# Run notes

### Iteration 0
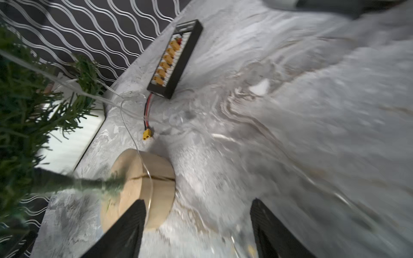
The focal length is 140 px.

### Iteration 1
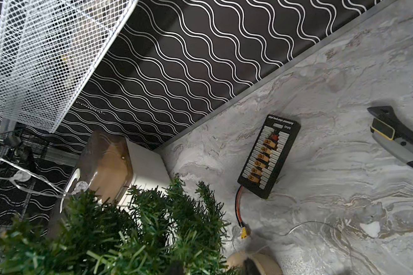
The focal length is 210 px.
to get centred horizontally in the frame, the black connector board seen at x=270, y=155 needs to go left.
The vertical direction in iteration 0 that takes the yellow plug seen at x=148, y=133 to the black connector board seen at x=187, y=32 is up.
